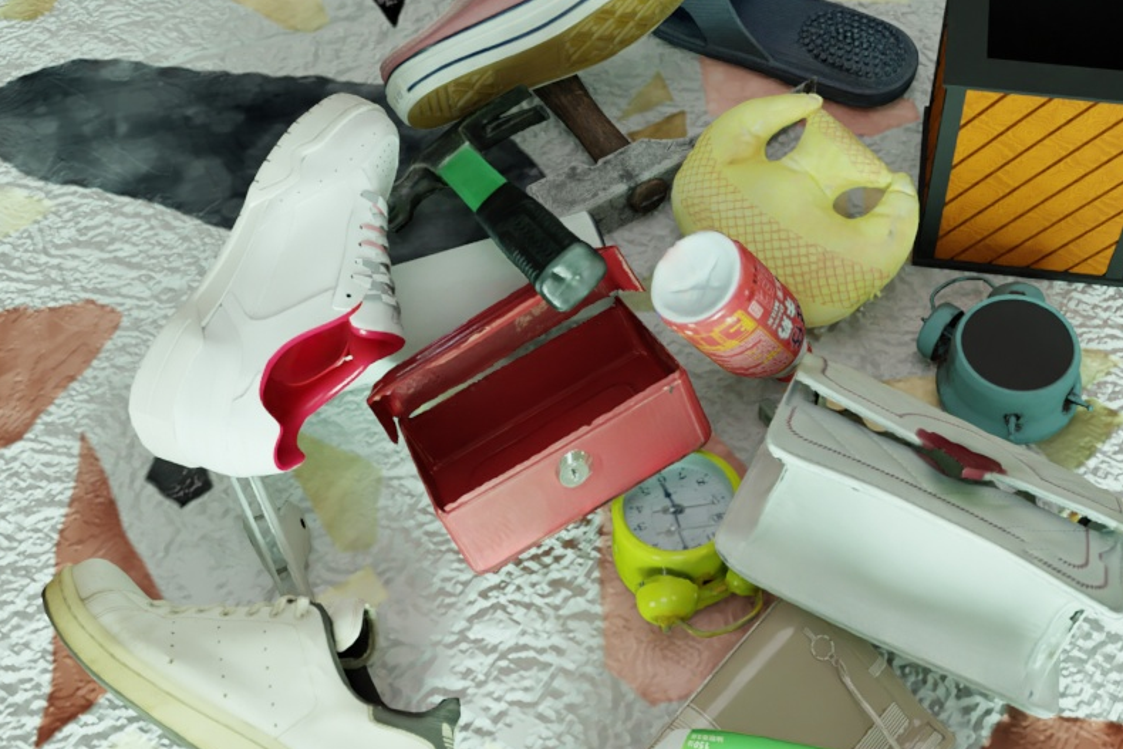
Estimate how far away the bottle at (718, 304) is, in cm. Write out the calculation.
Opposite edges: (664, 253), (800, 360)
Physical size across the line of sight ≈ 10.1 cm
Size in the image = sqrt((800 - 664)^2 + (360 - 253)^2) = 173 px
Focal length ≈ 1300 px
Distance from the camera = focal length * physical size / size in the image = 1300 * 10.1 / 173 = 75.9 cm
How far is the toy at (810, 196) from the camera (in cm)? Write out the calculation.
Opposite edges: (701, 132), (896, 275)
Physical size across the line of sight ≈ 15.5 cm
Size in the image = sqrt((896 - 701)^2 + (275 - 132)^2) = 242 px
Distance from the camera = focal length * physical size / size in the image = 1300 * 15.5 / 242 = 83.3 cm
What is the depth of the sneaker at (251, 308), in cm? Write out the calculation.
Opposite edges: (383, 108), (166, 461)
Physical size across the line of sight ≈ 23.0 cm
Size in the image = sqrt((383 - 166)^2 + (461 - 108)^2) = 414 px
Distance from the camera = focal length * physical size / size in the image = 1300 * 23.0 / 414 = 72.2 cm
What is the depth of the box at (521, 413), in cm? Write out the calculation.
Opposite edges: (386, 435), (641, 283)
Physical size across the line of sight ≈ 16.7 cm
Size in the image = sqrt((641 - 386)^2 + (435 - 283)^2) = 297 px
Distance from the camera = focal length * physical size / size in the image = 1300 * 16.7 / 297 = 73.1 cm
